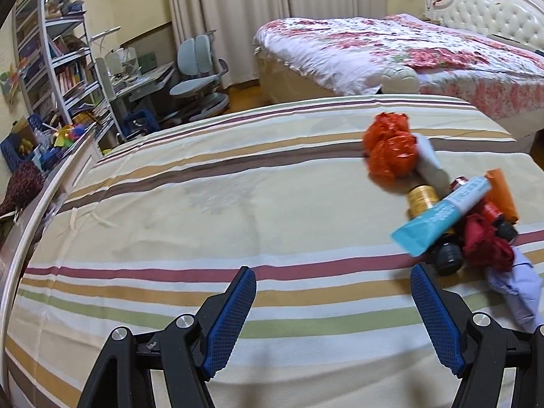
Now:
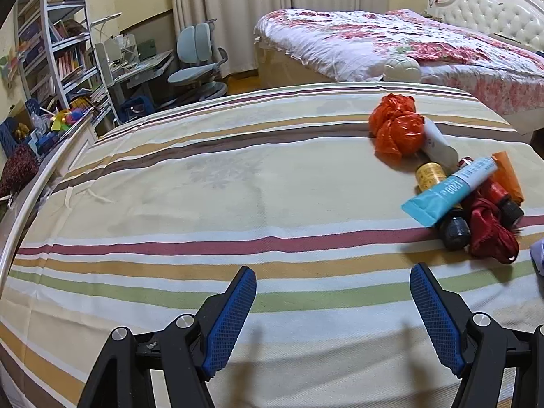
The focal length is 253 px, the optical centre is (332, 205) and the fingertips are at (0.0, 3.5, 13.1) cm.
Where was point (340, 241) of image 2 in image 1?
[331, 269]
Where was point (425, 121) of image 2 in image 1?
[418, 140]
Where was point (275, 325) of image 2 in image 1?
[268, 350]
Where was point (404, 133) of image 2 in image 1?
[396, 155]
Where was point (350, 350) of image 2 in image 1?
[338, 374]
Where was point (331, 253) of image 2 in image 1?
[322, 281]
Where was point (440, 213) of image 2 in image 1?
[430, 241]
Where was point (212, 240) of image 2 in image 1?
[210, 268]
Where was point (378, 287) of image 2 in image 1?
[367, 314]
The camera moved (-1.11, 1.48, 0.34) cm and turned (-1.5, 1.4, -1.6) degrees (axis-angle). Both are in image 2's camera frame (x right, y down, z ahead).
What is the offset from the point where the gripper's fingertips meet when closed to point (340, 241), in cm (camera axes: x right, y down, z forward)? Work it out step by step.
Match in image 1: (331, 269)
Lens distortion: small
Corrected for the turn = (331, 269) rotated by (1.5, -1.4, 1.6) degrees = (323, 262)
Disparity in y = 262 - 241 = 21 px
Pixels from centre = 262 - 205 = 57 px
Depth = (focal length * move down - pixels from centre * move ahead) / disparity = (253 * 1.48 - 57 * 0.34) / 21 = (374.44 - 19.38) / 21 = 355.06 / 21 = 16.9 cm
Right of the camera = (x - centre x) * depth / focal length = (340 - 332) * 16.9 / 253 = 0.5 cm
Down from the camera = (y - centre y) * depth / focal length = (241 - 205) * 16.9 / 253 = 2.4 cm
From the fingertips = (right, down, depth) - fingertips = (0.5, 2.4, 16.9) - (0.0, 3.5, 13.1) = (0.5, -1.1, 3.8) cm
Would closing now pinch that exact spot? no
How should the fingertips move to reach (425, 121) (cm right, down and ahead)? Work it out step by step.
Match in image 1: (418, 140)
Lens distortion: too large to triangulate
Depth ≈ 22.4 cm
Right of the camera ≈ 9.1 cm
Down from the camera ≈ -8.2 cm
From the fingertips = (right, down, depth) - fingertips = (9.1, -8.2, 22.4) - (0.0, 3.5, 13.1) = (9.1, -11.7, 9.3) cm
Would closing now pinch that exact spot? no
